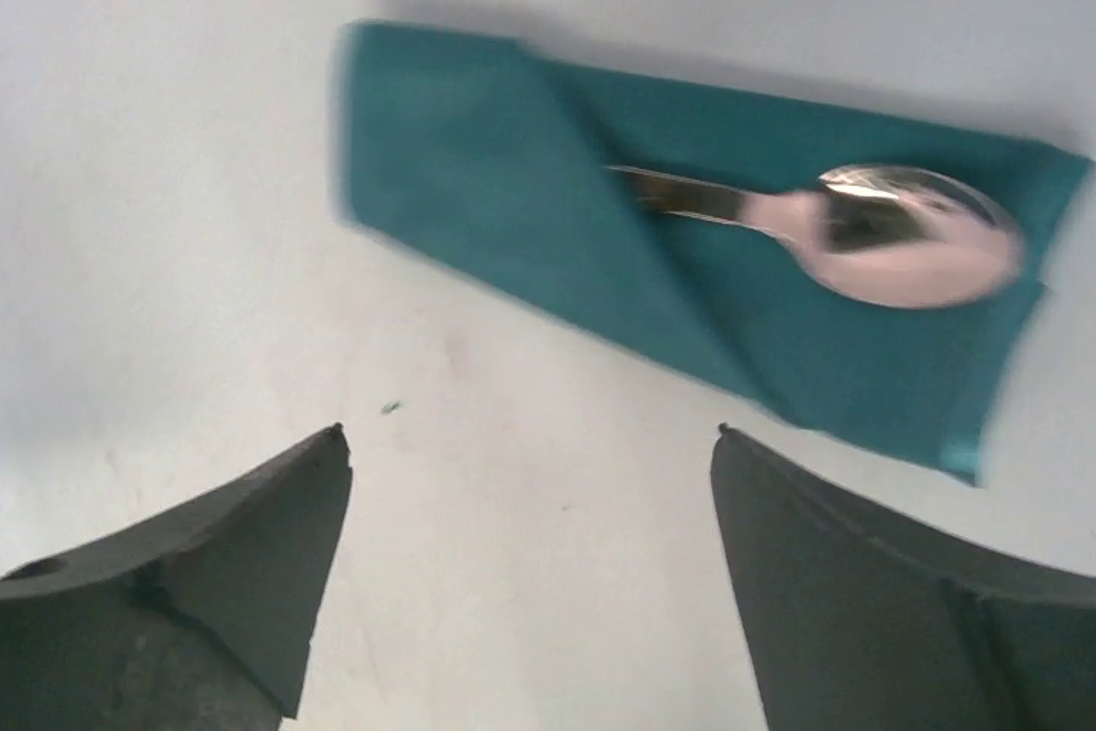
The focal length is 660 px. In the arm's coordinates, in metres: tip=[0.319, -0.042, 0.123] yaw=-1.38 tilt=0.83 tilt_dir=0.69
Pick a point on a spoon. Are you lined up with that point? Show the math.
Spoon: at (894, 235)
Where the gripper would land, going straight down: (660, 365)
Offset right in the image ≈ 0.071 m
Offset up in the image ≈ 0.046 m
Image right, in the arm's axes = (cos(yaw), sin(yaw)) = (cos(-1.38), sin(-1.38)) = (0.190, -0.982)
Image up, in the arm's axes = (-sin(yaw), cos(yaw)) = (0.982, 0.190)
Move = offset right * image right + offset up * image up = 0.071 * (0.190, -0.982) + 0.046 * (0.982, 0.190) = (0.059, -0.061) m
Goal = tip + move = (0.319, -0.042) + (0.059, -0.061) = (0.378, -0.103) m
Distance to move = sqrt(0.059^2 + (-0.061)^2) = 0.085 m
Lined up (within 0.02 m)? 0.085 >= 0.02, so no
